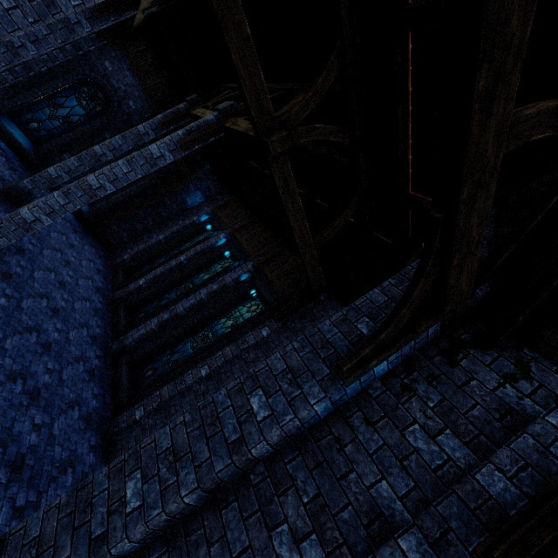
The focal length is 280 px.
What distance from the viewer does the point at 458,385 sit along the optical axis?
2.81m

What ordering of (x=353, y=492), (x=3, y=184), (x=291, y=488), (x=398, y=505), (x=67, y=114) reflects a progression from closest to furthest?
(x=398, y=505), (x=353, y=492), (x=291, y=488), (x=3, y=184), (x=67, y=114)

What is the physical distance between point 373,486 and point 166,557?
2.02 m

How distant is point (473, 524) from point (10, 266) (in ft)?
34.3

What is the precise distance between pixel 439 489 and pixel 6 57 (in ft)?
42.5

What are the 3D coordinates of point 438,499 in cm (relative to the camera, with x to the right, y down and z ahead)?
(131, 181, 229)

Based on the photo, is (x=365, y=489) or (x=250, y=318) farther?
(x=250, y=318)

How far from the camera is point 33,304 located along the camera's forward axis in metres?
7.51

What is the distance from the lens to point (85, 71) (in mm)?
11086

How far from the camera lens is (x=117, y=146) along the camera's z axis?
32.0 feet

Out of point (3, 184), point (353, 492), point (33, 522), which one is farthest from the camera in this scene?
point (3, 184)

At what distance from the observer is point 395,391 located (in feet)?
9.70

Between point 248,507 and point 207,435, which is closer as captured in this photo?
point 248,507

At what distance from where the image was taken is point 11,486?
15.2ft

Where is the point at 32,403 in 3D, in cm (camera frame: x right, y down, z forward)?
(-515, 260, 584)

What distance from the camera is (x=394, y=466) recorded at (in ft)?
8.27

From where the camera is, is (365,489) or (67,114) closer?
(365,489)

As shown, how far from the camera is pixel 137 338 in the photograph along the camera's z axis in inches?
374

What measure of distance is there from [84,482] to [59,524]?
354 millimetres

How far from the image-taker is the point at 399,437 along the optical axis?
2664 mm

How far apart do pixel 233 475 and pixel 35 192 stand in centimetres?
1132

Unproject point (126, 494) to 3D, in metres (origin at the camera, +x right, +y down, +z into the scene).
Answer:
(-1.53, 2.17, 2.81)

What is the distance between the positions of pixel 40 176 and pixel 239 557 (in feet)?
38.5
